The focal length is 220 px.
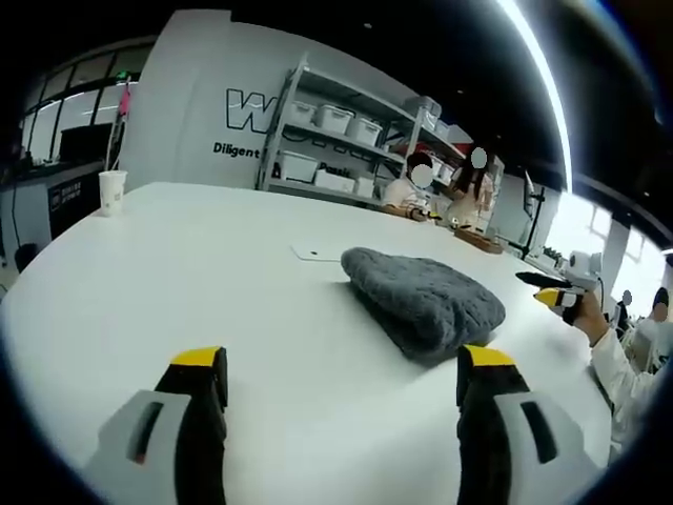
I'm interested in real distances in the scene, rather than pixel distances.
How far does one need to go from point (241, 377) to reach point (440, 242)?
2.824 ft

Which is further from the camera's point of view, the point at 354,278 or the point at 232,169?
the point at 232,169

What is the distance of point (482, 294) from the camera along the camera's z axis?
0.25m

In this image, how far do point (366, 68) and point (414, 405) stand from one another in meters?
3.33

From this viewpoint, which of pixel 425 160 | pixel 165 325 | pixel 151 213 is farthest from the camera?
pixel 425 160

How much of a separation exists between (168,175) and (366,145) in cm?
210.0

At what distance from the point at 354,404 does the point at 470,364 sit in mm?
85

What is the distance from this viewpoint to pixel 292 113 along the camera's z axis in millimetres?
1778

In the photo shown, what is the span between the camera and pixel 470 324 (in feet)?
0.63

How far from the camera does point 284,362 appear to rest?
0.486 ft

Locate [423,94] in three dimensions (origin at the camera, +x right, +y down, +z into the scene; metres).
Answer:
(1.328, -2.543, 2.722)

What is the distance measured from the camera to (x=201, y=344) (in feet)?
0.44

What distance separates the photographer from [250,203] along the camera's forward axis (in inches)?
23.45

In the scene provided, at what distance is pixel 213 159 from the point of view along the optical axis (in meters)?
1.96

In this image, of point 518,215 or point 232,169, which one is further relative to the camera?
point 518,215

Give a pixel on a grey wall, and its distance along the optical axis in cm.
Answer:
(200,105), 158.7 cm

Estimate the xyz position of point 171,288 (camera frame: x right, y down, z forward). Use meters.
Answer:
(-0.170, 0.037, 0.175)

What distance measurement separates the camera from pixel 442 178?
287.4 cm
